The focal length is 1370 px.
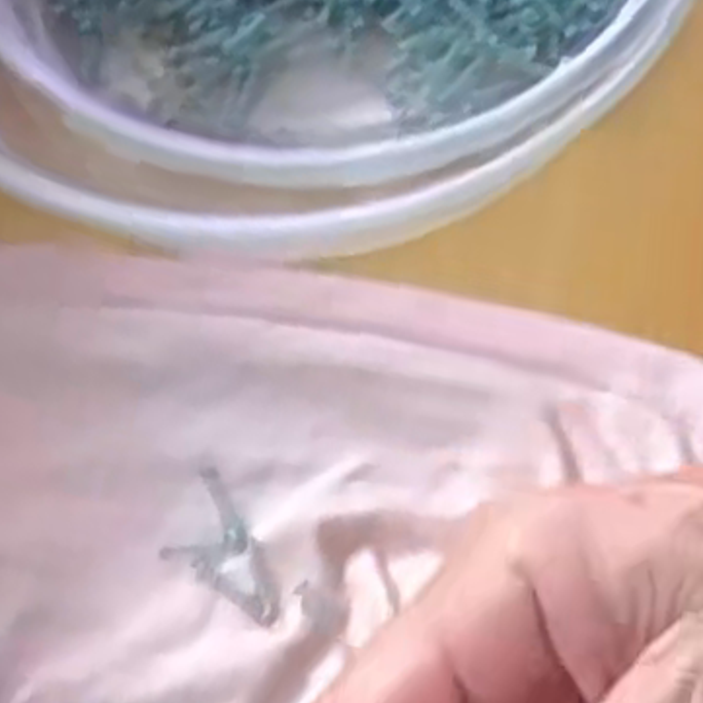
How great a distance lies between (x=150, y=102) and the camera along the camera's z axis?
377mm

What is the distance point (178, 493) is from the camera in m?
0.330

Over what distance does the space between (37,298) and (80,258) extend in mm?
15

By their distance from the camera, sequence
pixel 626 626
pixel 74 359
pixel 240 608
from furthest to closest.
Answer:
pixel 74 359 → pixel 240 608 → pixel 626 626

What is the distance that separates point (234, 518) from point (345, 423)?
35 millimetres

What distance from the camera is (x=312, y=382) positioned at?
0.335m

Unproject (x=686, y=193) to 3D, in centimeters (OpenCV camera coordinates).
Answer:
(14.6, -6.9, 58.9)

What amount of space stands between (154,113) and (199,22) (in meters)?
0.028

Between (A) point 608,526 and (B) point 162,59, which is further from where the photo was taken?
(B) point 162,59

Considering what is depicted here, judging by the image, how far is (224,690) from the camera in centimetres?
30.5

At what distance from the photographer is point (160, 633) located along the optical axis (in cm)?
31.5

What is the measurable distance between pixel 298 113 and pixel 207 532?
0.387ft

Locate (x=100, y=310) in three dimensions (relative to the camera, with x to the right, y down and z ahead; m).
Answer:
(-0.063, -0.010, 0.350)

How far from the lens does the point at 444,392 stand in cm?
33.0

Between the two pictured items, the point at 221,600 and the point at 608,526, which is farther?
the point at 221,600

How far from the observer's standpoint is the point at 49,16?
383 mm

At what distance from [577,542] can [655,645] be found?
0.063 feet

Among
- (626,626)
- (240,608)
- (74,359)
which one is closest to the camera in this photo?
(626,626)

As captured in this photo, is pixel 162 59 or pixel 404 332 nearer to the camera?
pixel 404 332

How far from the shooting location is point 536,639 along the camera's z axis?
0.213 meters

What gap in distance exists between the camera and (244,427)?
33.4 centimetres

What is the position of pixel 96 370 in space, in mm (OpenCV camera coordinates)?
(-63, 5, 343)
